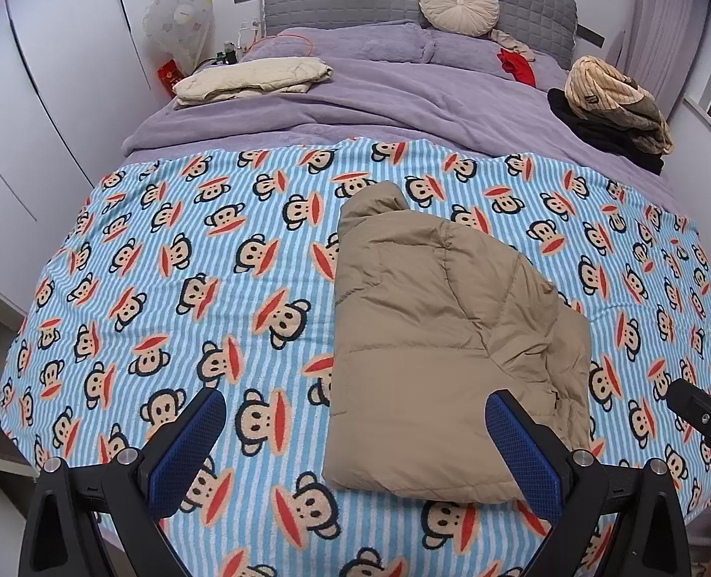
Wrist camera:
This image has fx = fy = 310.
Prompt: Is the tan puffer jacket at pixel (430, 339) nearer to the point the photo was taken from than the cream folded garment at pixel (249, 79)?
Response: Yes

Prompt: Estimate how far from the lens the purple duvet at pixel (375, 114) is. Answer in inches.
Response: About 26 inches

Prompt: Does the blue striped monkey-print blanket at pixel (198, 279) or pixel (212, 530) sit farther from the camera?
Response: The blue striped monkey-print blanket at pixel (198, 279)

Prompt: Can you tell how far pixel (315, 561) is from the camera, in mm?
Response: About 227 millimetres

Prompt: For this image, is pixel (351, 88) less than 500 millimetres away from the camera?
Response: No

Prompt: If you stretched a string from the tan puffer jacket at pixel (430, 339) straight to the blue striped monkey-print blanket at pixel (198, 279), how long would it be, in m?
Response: About 0.36 metres

